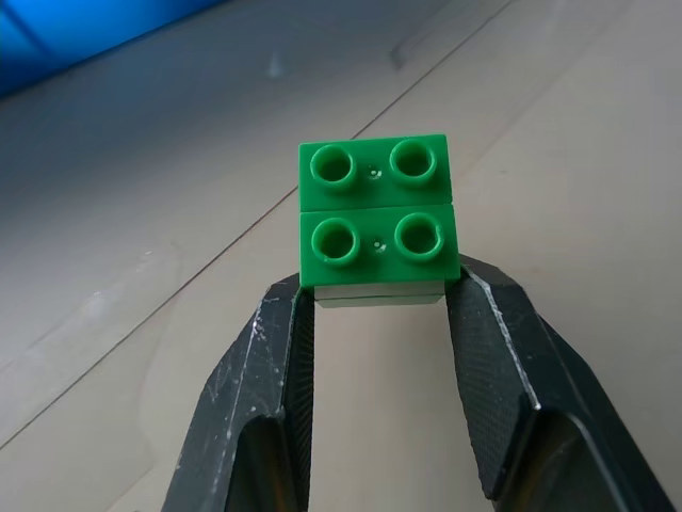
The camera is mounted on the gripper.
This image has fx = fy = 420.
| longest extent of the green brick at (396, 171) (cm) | 3.2 |
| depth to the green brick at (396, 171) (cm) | 8.8 |
